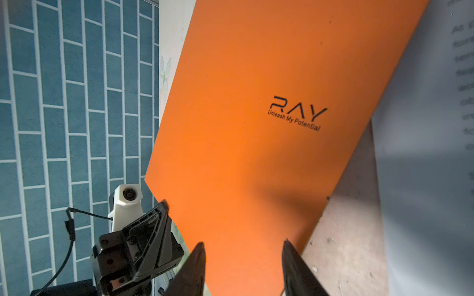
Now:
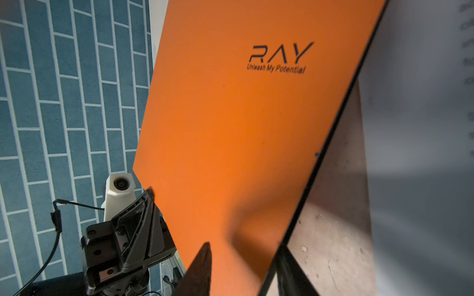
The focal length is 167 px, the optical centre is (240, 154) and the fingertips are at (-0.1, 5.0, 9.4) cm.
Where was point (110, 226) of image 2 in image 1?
[121, 236]
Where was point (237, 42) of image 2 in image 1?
[259, 88]
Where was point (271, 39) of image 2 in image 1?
[291, 95]
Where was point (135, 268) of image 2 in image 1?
[144, 278]
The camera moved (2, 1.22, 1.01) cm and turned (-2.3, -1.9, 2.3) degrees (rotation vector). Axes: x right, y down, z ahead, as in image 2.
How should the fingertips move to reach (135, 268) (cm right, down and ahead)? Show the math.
Same point in image 1: (144, 278)
Lens distortion: small
Without the rotation = (144, 278) rotated by (2.3, 1.9, -2.3) degrees = (158, 269)
Parallax in x = 158 - 135 = 23 px
Pixels from centre = 158 - 240 = -82 px
Depth = (focal length × move right - pixels from centre × move ahead) / parallax = (167 × 2 - (-82) × 1.01) / 23 = (334 - (-82.82)) / 23 = 416.82 / 23 = 18.1 cm
Right of the camera ≈ -11.5 cm
Down from the camera ≈ 11.7 cm
Offset = (right, down, depth) - fingertips = (-11.5, 11.7, 18.1) - (-0.1, 5.0, 9.4) = (-11.4, 6.7, 8.7) cm
Is that point where the fingertips would close? no
